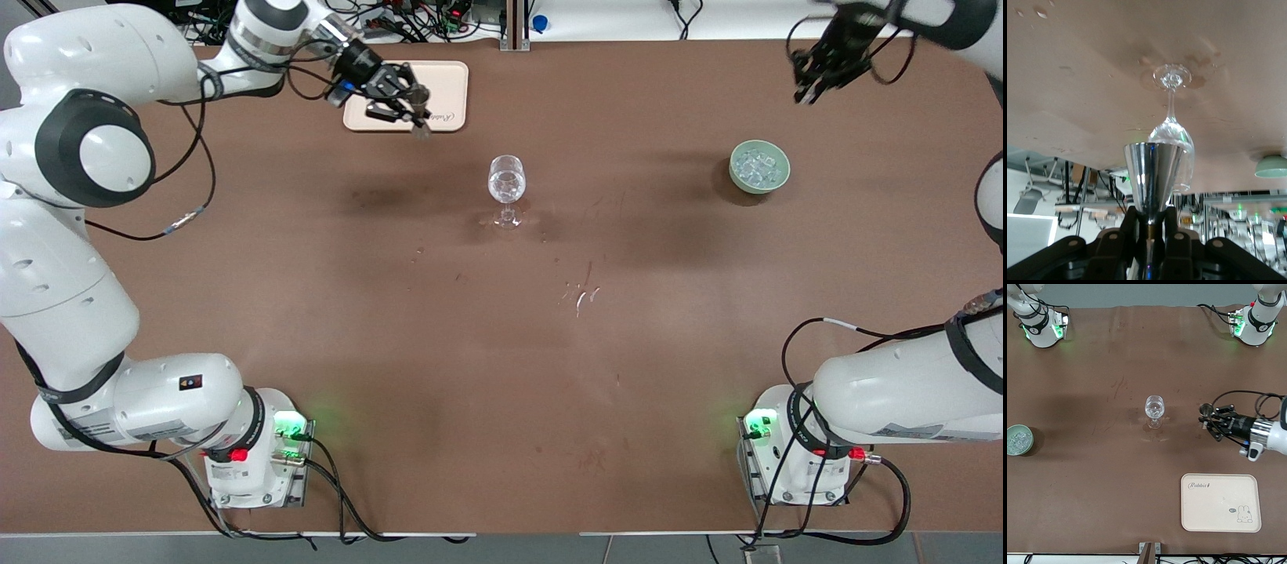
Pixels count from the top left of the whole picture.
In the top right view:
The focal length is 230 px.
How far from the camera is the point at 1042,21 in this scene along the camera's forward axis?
1.032 feet

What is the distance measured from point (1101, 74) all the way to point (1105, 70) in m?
0.02

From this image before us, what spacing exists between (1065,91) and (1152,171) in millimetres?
387

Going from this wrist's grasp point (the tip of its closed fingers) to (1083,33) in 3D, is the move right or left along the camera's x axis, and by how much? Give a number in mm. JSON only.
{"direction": "left", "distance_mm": 92}

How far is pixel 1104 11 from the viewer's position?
0.29 metres

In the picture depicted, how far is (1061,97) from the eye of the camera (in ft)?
1.61

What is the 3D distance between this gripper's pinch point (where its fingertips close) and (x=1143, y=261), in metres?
0.03

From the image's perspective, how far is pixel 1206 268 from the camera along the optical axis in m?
0.10

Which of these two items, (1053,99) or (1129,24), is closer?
(1129,24)

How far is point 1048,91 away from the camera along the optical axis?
1.562ft

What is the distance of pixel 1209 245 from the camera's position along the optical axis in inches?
4.18

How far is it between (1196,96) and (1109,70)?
0.581ft

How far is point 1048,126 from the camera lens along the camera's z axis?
0.64m

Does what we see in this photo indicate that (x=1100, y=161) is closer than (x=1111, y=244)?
No

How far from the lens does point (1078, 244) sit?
113 mm

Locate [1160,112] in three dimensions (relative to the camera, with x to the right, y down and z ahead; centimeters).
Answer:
(3.1, -6.4, 52.6)

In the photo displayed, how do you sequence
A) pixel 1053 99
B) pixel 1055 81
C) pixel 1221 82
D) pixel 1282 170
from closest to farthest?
pixel 1221 82 < pixel 1055 81 < pixel 1053 99 < pixel 1282 170

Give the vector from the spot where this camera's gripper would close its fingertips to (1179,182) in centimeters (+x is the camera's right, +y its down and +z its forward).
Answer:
(4.9, 0.4, 19.7)

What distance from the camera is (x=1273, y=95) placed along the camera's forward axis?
0.43 metres

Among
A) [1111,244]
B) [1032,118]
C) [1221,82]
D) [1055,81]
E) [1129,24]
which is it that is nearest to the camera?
[1111,244]

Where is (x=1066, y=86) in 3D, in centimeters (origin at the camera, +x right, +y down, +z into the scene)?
(-15.6, -10.5, 45.4)

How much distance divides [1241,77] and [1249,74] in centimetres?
1.4

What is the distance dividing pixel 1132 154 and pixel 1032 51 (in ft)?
1.04

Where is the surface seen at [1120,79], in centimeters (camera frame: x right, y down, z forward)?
(-4.9, -11.1, 42.2)

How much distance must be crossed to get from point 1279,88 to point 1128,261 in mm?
417

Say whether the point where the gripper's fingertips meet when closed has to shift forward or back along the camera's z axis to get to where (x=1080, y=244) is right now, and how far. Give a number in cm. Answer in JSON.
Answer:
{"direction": "back", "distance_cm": 5.1}

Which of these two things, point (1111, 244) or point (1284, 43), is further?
point (1284, 43)
